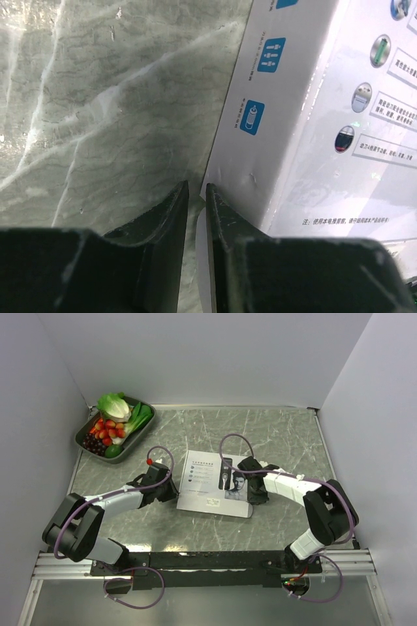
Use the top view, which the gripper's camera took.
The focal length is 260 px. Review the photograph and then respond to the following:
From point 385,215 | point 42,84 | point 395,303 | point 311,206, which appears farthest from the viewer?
point 385,215

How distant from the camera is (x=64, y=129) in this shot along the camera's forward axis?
120mm

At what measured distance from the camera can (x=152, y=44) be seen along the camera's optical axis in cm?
12.4

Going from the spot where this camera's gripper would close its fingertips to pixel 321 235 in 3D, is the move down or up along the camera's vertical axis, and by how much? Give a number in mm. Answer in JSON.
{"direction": "down", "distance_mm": 25}

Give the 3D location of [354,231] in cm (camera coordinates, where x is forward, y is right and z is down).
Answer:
(15.4, 9.0, 4.5)

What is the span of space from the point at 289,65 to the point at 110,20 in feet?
0.270

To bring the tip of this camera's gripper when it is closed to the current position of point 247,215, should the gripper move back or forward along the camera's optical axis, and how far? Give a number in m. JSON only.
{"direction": "back", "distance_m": 0.022}

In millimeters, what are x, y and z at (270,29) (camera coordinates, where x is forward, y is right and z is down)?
(123, 31, -62)

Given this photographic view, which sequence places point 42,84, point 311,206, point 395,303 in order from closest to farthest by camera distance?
point 395,303, point 42,84, point 311,206

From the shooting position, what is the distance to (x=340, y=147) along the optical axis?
124 millimetres

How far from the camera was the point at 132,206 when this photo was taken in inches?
5.88

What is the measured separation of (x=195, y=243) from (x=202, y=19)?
14.2 cm

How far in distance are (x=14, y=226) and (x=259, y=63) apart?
146mm

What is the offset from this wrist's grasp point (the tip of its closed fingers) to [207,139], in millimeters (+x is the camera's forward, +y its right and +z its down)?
(7, 5, -29)

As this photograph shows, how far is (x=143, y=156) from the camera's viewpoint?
0.142 meters

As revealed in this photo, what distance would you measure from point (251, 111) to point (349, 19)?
0.055 meters

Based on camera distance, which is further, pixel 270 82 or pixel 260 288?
pixel 270 82

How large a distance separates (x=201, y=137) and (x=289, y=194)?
0.204ft

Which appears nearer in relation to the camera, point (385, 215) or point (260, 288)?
point (260, 288)

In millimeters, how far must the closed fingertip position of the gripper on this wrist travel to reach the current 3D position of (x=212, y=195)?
31

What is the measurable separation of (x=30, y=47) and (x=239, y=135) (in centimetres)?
10.1

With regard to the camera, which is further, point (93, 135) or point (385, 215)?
point (385, 215)

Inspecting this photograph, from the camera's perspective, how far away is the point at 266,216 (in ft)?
0.396

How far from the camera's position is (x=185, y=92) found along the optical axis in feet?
0.461

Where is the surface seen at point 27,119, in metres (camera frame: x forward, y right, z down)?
(0.112, -0.080, -0.017)

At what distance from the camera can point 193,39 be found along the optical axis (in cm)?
13.2

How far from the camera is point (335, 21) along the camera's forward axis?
99 millimetres
